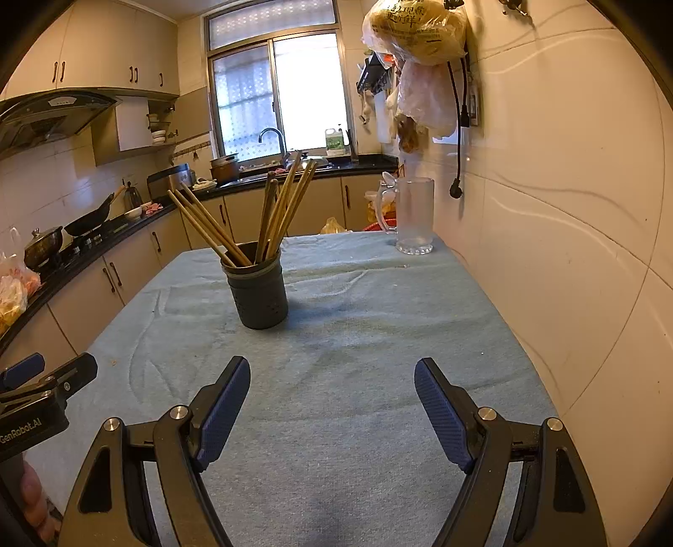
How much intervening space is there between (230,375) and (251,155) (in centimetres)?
222.4

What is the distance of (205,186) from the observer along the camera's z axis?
1.49m

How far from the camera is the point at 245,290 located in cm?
31.1

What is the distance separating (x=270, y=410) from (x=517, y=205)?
0.53 m

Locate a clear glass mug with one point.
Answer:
[414,214]

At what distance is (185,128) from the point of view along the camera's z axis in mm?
1588

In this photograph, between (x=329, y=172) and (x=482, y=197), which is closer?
(x=482, y=197)

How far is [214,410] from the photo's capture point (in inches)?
3.01

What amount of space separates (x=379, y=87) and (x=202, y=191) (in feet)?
4.46

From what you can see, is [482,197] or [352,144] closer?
[482,197]

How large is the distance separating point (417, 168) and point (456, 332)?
3.034 ft

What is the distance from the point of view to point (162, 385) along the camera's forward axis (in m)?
0.26

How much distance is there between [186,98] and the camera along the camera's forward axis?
1.44 meters

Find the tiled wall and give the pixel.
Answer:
[567, 232]

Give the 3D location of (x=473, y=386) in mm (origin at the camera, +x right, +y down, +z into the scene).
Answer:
(149, 100, 228)

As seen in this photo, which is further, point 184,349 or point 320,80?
point 320,80

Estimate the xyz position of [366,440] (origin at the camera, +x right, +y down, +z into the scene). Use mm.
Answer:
(31, 132, 198)

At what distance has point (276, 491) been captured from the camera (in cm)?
16.1

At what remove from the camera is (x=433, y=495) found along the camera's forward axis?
14.3 cm
